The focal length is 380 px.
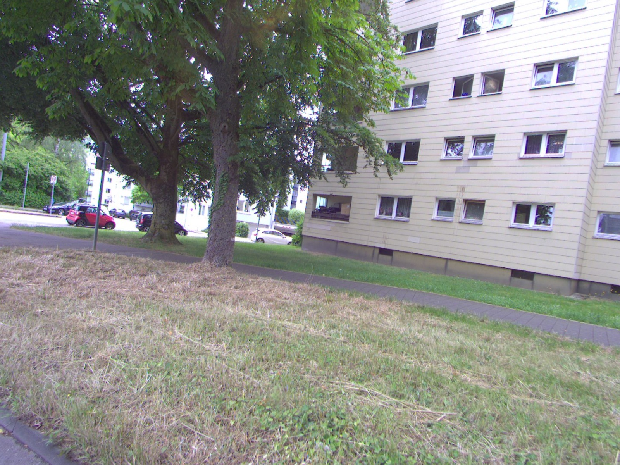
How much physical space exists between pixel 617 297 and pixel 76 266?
17.1 m

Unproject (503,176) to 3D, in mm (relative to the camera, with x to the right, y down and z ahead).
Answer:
(7803, -2169, 15530)

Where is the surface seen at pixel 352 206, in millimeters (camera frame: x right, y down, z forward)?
(2268, -1317, 20434)

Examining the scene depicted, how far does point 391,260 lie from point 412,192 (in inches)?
129

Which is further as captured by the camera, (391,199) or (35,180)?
(35,180)

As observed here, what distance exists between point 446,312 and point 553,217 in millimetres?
9791

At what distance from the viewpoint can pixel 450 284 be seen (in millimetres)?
13135

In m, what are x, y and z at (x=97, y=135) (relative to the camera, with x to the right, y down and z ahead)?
(-7.62, -3.34, 13.79)

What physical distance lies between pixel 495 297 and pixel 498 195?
21.2ft

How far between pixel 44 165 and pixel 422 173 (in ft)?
131

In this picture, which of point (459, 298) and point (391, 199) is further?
point (391, 199)

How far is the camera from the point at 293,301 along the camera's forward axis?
19.6 ft

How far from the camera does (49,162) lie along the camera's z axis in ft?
135

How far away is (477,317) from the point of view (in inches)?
281

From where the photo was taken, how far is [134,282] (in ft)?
20.5

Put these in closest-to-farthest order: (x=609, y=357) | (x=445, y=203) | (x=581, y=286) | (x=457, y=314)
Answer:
1. (x=609, y=357)
2. (x=457, y=314)
3. (x=581, y=286)
4. (x=445, y=203)

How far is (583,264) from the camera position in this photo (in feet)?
48.2

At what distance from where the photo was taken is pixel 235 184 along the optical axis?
7.97 meters

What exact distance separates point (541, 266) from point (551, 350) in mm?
10717

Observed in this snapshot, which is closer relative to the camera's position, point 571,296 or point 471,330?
point 471,330

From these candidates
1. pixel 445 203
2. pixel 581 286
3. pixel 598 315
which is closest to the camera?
pixel 598 315

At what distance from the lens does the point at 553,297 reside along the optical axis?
493 inches

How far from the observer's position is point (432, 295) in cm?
1006
